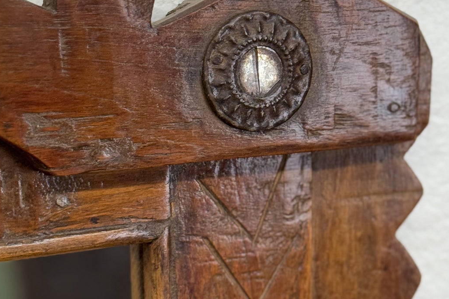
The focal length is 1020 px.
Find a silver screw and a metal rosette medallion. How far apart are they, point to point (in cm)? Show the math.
Silver screw: at (259, 71), depth ~ 35.6 cm
Metal rosette medallion: at (257, 71), depth ~ 35.6 cm
Gap across the image ~ 0.1 cm
Depth gap = 35.6 - 35.6 = 0.0 cm
Total distance = sqrt(gap across the image**2 + depth gap**2) = sqrt(0.1**2 + 0.0**2) = 0.1 cm
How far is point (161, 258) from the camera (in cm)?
37.5
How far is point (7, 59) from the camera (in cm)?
32.9
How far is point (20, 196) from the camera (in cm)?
34.8
